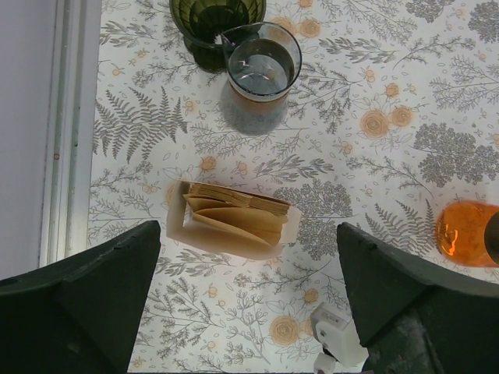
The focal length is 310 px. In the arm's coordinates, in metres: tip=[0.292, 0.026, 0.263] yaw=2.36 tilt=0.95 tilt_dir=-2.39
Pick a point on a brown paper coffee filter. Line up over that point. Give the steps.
Brown paper coffee filter: at (215, 224)
Where the gripper would land: (239, 222)
Gap right in the picture ≈ -0.024 m
Gap up in the picture ≈ -0.001 m
Picture right, in the arm's axes = (cos(yaw), sin(yaw)) = (cos(2.36), sin(2.36)) = (-0.710, 0.704)
Picture up, in the arm's axes = (-sin(yaw), cos(yaw)) = (-0.704, -0.710)
Move = gap right * picture right + gap up * picture up = -0.024 * (-0.710, 0.704) + (-0.001) * (-0.704, -0.710) = (0.018, -0.016) m
Goal = tip + move = (0.292, 0.026) + (0.018, -0.016) = (0.310, 0.010) m
Distance to move = sqrt(0.018^2 + (-0.016)^2) = 0.024 m
Lined up before moving (within 0.02 m)? 0.024 >= 0.02, so no
